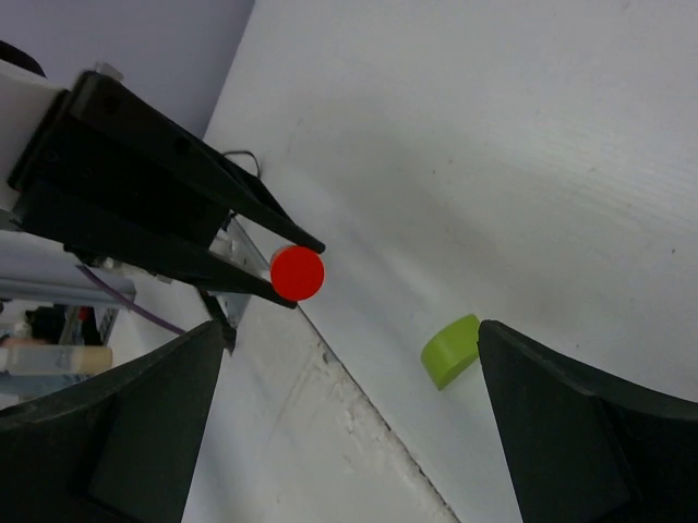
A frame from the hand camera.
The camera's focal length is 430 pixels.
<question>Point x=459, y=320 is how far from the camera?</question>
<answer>28.0 centimetres</answer>
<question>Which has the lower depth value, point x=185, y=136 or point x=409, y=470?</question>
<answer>point x=185, y=136</answer>
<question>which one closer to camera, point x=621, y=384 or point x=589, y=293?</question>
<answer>point x=621, y=384</answer>
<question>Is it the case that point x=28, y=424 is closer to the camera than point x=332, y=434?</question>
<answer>yes</answer>
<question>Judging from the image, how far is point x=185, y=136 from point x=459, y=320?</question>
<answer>19.3 centimetres</answer>
